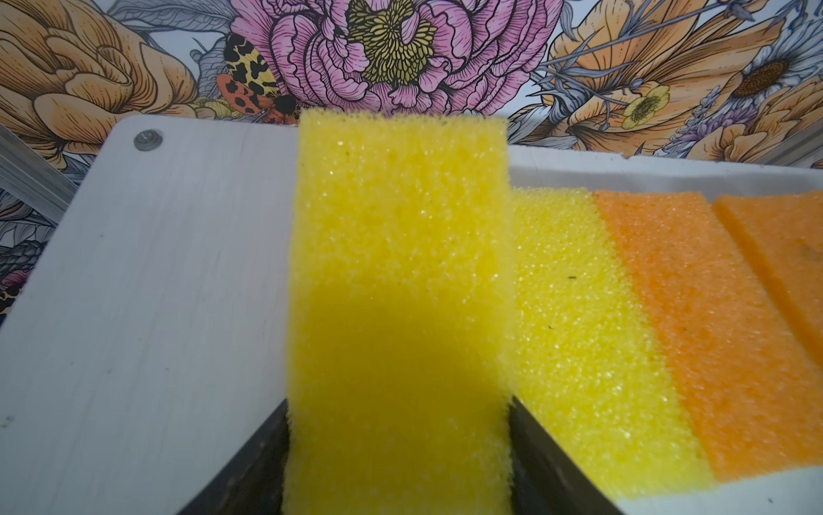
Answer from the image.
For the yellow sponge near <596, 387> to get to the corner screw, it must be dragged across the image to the left.
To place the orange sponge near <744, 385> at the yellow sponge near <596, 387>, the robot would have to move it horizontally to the left in the image.
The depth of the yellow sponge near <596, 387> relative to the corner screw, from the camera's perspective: closer.
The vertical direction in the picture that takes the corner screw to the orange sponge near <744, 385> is down.
